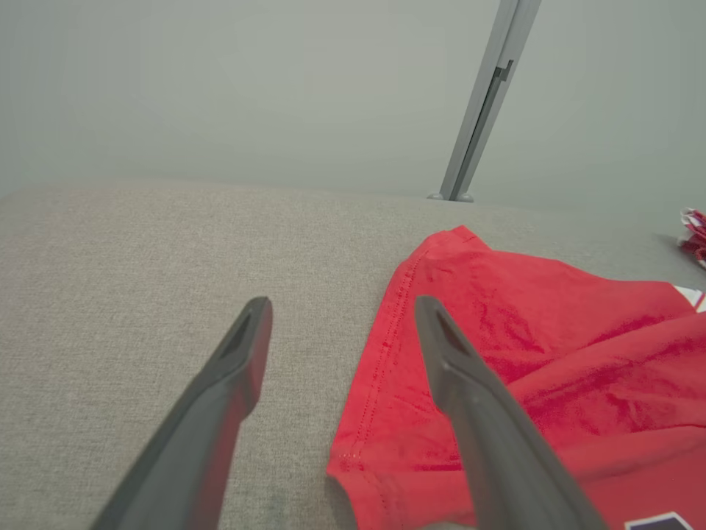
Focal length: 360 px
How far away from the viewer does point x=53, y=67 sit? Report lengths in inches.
21.5 in, roughly.
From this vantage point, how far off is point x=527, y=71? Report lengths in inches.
The depth is 25.5 in.
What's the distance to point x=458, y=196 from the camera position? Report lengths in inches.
I'd say 31.6 in.
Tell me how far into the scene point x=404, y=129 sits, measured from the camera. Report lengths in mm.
Approximately 683 mm.
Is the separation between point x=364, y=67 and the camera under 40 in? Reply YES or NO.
YES
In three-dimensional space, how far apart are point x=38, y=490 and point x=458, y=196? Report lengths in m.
Just about 0.787 m.
